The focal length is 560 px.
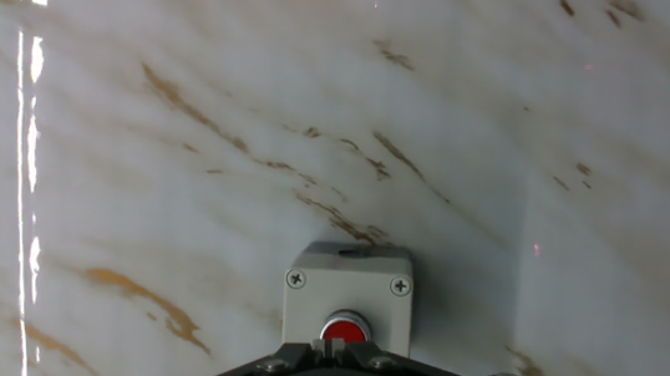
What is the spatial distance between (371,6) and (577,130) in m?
0.142

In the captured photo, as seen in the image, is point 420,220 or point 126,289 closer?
point 420,220

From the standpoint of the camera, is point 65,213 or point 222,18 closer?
point 222,18

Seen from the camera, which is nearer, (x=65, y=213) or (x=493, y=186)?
(x=493, y=186)

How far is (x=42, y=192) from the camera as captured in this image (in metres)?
0.375

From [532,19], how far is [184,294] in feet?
0.903

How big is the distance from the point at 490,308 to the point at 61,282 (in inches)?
11.07

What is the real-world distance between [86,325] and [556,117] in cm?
33.0

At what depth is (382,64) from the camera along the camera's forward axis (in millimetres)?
343

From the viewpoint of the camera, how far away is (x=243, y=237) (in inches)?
14.26

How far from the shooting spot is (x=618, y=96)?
1.079 ft

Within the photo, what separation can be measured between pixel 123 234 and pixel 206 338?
87 mm

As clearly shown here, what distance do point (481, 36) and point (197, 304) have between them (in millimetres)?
245

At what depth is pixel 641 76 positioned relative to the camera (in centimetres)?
32.6

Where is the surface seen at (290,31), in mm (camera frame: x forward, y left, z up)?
(347, 27, 96)

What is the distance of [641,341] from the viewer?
0.340 metres

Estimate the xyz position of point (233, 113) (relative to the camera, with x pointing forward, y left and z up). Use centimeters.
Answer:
(35.6, 6.4, 4.7)

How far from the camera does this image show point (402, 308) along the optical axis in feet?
0.919

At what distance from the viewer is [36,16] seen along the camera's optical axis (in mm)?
365

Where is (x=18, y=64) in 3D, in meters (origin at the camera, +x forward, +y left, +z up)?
(0.369, 0.205, 0.080)

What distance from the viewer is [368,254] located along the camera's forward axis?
12.76 inches
